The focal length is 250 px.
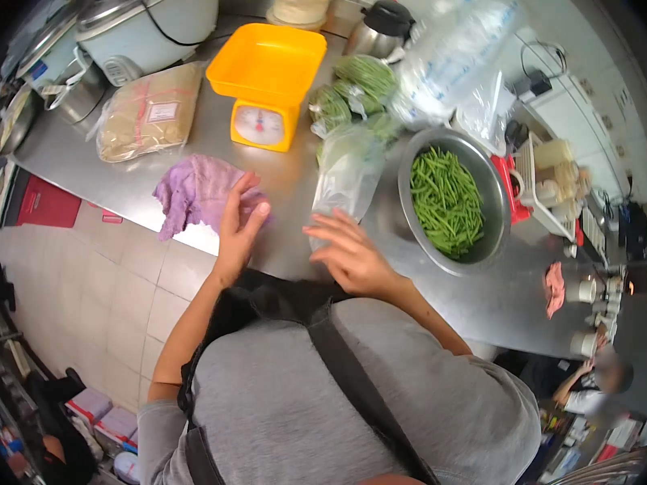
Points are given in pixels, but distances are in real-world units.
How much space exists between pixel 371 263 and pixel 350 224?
0.067 metres

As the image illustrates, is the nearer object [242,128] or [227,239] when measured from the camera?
[227,239]

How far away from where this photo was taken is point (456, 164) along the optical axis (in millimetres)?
473

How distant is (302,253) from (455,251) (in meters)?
0.319

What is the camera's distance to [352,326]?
234 millimetres

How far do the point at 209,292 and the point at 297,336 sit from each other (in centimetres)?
16.9

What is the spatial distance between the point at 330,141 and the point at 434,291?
1.244ft

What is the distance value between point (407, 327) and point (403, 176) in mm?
266

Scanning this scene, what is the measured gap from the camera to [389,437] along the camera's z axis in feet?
0.421

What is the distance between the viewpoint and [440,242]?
1.508 feet

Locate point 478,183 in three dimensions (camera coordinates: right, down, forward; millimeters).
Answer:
(370, -145, 502)

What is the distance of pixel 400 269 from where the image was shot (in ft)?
1.630

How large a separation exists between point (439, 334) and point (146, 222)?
570mm

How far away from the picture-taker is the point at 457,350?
328 millimetres

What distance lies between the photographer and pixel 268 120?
1.276ft

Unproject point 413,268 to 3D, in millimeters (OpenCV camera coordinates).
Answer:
(190, 54, 499)

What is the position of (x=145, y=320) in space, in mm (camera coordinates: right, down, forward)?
(-969, 410, 1051)

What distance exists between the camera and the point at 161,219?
40.2 centimetres

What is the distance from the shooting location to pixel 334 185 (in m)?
0.370
